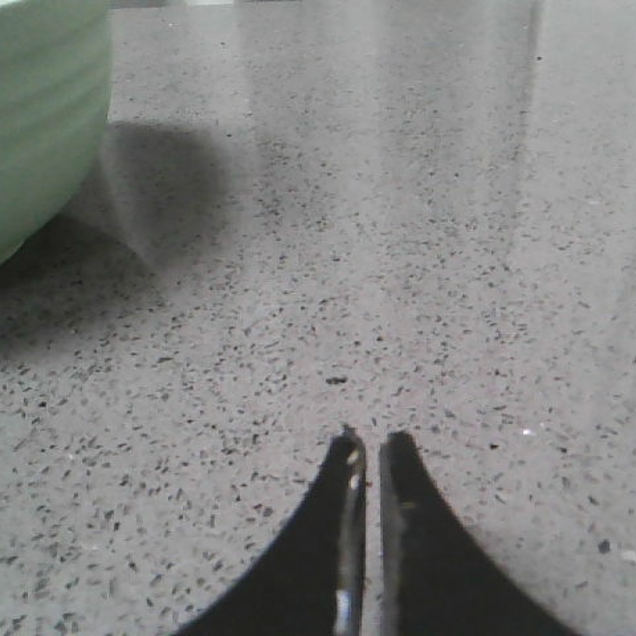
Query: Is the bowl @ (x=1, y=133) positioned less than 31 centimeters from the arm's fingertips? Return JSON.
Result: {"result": true}
